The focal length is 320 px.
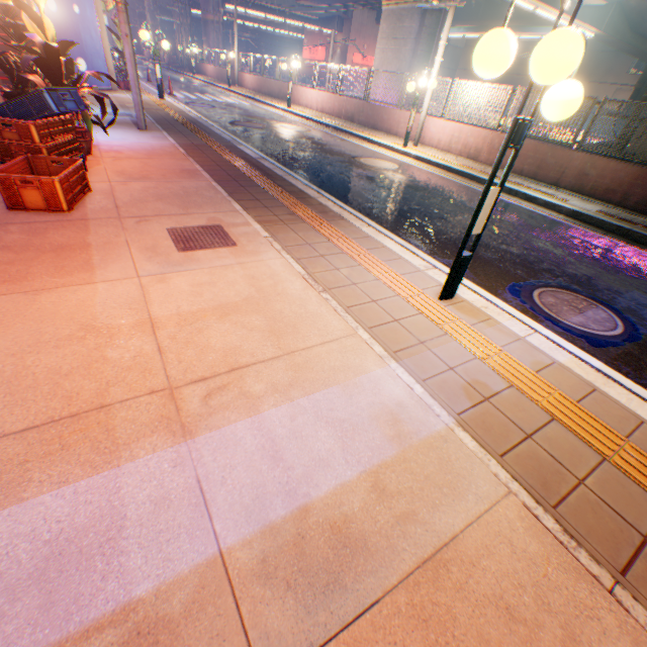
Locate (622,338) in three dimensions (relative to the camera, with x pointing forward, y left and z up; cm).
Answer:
(379, -350, -17)

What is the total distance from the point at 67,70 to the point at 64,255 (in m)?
4.46

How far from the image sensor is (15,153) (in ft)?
13.9

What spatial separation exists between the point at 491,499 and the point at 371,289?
7.15 ft

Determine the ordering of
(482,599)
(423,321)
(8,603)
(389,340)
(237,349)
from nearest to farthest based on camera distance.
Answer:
(8,603) < (482,599) < (237,349) < (389,340) < (423,321)

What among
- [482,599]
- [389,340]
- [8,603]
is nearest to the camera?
[8,603]

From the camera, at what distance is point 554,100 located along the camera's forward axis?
8.41ft

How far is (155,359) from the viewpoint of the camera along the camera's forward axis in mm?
2275

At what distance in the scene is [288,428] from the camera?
1.98 meters

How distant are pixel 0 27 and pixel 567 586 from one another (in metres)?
9.16

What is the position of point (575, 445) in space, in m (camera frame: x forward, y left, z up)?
(2.18, -1.70, -0.82)

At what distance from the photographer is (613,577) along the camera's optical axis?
5.15 ft

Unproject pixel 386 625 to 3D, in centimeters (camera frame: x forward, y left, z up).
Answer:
(132, -26, -123)

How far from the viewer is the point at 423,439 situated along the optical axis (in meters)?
2.05

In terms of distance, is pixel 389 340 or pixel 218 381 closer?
pixel 218 381

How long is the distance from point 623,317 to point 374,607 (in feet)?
15.8

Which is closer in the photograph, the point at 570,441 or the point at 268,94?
the point at 570,441

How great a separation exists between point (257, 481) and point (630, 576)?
1900 mm

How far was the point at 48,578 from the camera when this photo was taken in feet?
4.24

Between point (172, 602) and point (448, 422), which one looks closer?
point (172, 602)

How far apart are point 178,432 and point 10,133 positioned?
16.2ft

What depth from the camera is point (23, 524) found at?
1421 millimetres

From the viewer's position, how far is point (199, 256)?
3.53m
